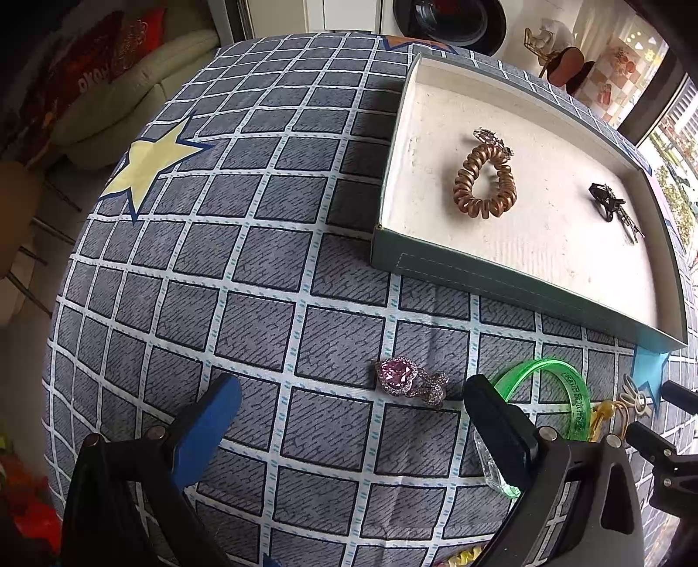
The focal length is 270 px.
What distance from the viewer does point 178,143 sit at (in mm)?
170

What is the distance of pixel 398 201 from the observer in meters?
0.144

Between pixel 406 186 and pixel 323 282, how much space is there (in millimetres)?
76

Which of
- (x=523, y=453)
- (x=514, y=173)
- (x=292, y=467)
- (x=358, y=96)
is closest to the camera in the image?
(x=523, y=453)

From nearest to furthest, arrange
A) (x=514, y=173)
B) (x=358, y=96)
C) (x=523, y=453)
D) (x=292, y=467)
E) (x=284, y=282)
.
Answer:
(x=523, y=453), (x=292, y=467), (x=284, y=282), (x=514, y=173), (x=358, y=96)

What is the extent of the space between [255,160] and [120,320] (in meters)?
0.141

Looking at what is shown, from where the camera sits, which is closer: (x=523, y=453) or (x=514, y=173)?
(x=523, y=453)

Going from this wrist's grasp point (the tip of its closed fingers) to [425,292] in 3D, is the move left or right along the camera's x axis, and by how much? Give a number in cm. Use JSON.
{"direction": "right", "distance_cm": 3.7}

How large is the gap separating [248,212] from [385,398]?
0.416ft

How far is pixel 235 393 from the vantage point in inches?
4.05

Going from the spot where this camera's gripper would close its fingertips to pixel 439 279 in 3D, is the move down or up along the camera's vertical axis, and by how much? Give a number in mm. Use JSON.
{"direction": "up", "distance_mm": 44}

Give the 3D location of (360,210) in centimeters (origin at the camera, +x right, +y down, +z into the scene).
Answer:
(0.5, -4.9, 14.4)

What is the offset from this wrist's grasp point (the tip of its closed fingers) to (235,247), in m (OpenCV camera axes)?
(-0.064, -0.063, 0.007)

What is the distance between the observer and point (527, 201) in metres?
0.145

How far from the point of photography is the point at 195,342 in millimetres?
122

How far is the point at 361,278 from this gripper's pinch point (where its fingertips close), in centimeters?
4.5

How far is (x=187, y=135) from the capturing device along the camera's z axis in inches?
6.75

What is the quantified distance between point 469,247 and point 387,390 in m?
0.087

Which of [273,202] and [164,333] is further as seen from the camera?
[273,202]

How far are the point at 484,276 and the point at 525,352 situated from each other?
5.5cm

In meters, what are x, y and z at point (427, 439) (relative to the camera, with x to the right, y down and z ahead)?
(0.035, 0.066, 0.110)

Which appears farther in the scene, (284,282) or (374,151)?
(374,151)

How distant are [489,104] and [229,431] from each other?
0.324 meters

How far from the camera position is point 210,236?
14.1cm

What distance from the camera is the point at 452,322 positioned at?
0.412 feet

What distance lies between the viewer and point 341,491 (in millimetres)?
102

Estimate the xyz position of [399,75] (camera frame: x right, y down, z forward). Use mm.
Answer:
(47, -223, 198)
